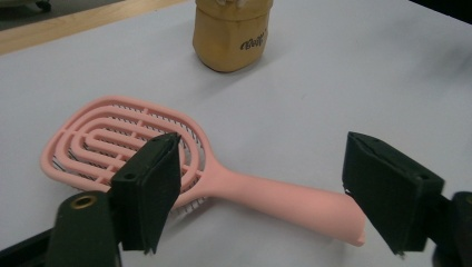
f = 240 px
Width of the handle at pixel 323,210 please. Use centimeters.
Answer:
2.4
How long is the handle at pixel 323,210 physically? Use centimeters.
Answer:
9.8
I'd like the distance from the camera to the tan cup at pixel 232,20. Use centimeters.
Answer:
22.4
Say the depth of the handle at pixel 323,210. Use centimeters.
Answer:
15.0
